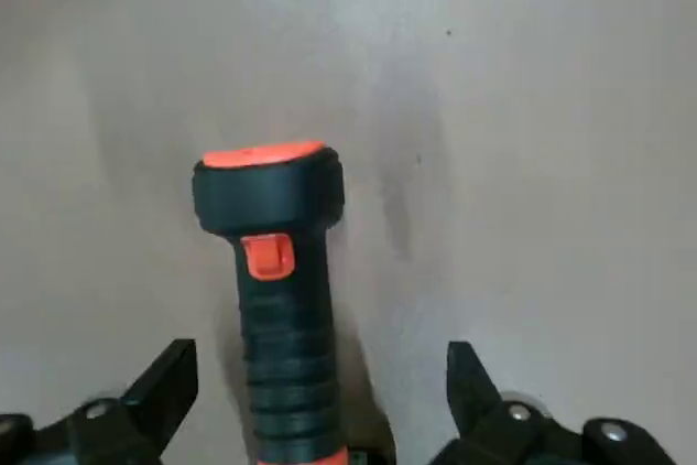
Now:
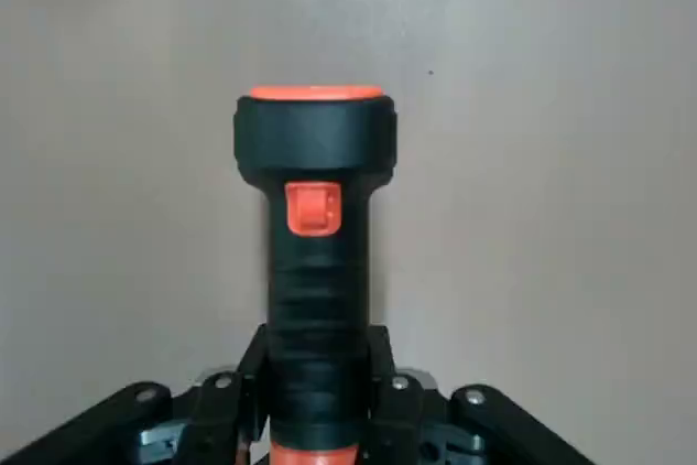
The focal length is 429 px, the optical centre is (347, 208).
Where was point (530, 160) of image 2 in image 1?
[605, 99]
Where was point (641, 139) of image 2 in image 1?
out of view
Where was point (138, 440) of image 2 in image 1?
on the gripper
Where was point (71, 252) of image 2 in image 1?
[83, 359]
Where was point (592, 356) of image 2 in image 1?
out of view
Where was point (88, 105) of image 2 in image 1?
[60, 182]
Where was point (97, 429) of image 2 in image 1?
on the gripper
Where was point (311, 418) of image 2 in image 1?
moved
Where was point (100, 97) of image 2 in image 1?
[71, 170]
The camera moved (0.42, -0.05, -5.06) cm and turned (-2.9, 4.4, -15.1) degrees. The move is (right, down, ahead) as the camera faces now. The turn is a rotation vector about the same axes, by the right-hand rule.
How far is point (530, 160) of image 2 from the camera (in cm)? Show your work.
Same point in image 1: (605, 99)
Lens distortion: small
With the camera's turn undone = (605, 99) rotated by (2.9, -4.4, 15.1) degrees = (586, 146)
Shift in x = 586 - 530 = 56 px
Pixels from centre = 586 - 347 = 239 px
Depth = (focal length * move right - pixels from centre * move ahead) / shift = (429 * 0.42 - 239 * (-5.06)) / 56 = (180.18 - (-1209.34)) / 56 = 1389.52 / 56 = 24.8 cm
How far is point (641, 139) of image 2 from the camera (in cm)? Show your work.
Same point in image 1: out of view, so can't triangulate
Depth by eye ≈ 24.1 cm
